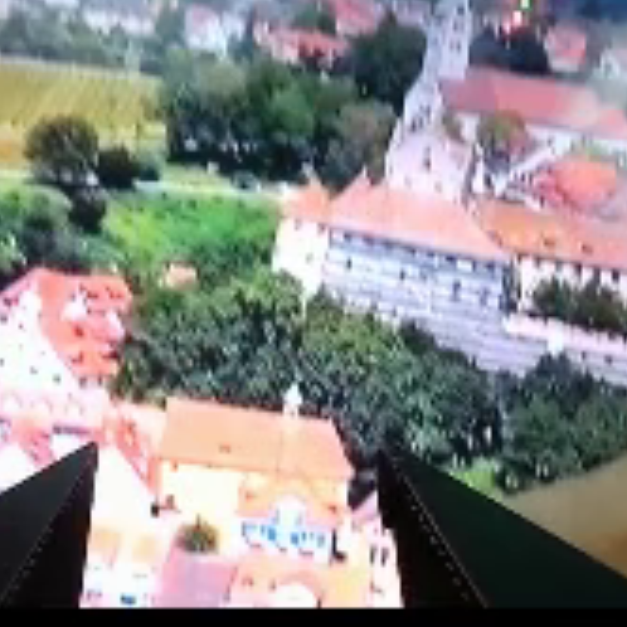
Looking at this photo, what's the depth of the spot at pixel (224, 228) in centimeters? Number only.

52.1

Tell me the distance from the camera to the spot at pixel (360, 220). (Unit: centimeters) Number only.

53.0

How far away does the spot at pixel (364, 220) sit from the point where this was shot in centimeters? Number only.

53.0

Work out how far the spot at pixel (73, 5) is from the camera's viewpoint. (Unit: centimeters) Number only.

53.7

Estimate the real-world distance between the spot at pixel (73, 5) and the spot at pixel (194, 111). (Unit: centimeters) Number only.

9.8

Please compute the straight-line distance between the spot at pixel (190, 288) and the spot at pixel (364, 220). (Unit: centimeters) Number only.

10.8

